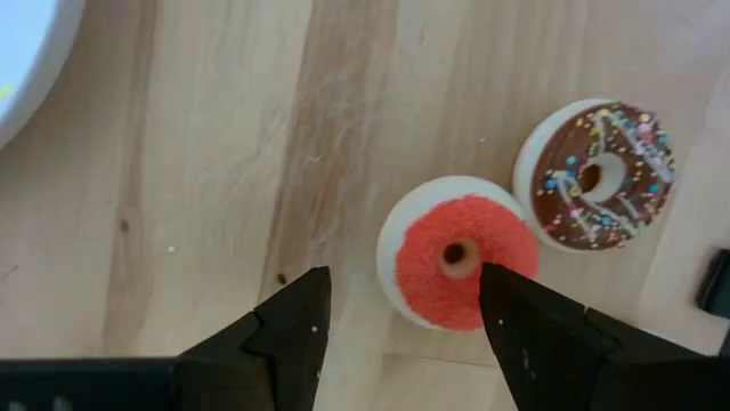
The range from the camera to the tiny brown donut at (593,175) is 0.122 m.
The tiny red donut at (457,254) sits 0.112 m from the camera.
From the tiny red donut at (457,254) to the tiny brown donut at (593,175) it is 0.055 m.
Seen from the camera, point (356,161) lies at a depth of 0.123 m.
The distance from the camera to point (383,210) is 0.127 m.
